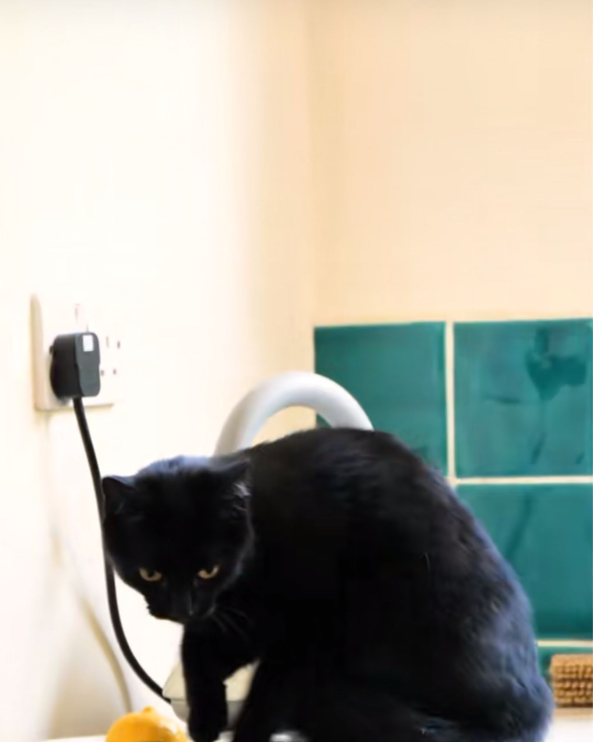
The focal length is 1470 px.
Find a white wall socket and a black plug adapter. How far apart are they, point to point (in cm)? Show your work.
White wall socket: pixel (65, 323), depth ≈ 115.7 cm
Black plug adapter: pixel (75, 366), depth ≈ 114.3 cm
Difference across the image ≈ 3.5 cm
Depth difference = 115.7 - 114.3 = 1.4 cm
Distance = sqrt(difference across the image^2 + depth difference^2) = sqrt(3.5^2 + 1.4^2) = 3.8 cm
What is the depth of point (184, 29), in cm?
140.5
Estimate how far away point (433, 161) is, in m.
1.73
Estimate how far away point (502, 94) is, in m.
1.72
